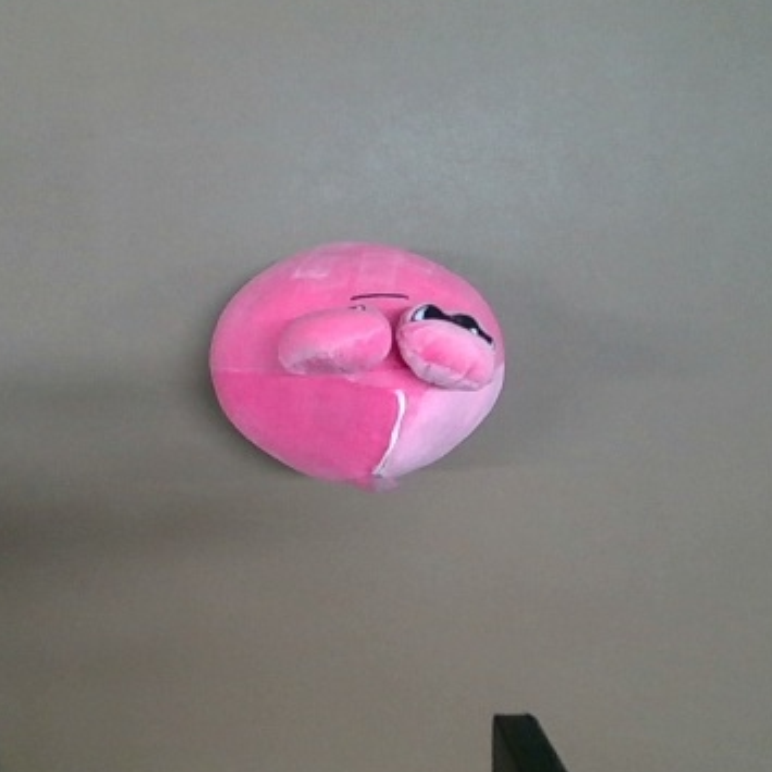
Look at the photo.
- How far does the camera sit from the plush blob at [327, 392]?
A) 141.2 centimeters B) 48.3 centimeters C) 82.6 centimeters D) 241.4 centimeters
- B)
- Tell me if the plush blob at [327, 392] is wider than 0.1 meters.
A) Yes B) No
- A)
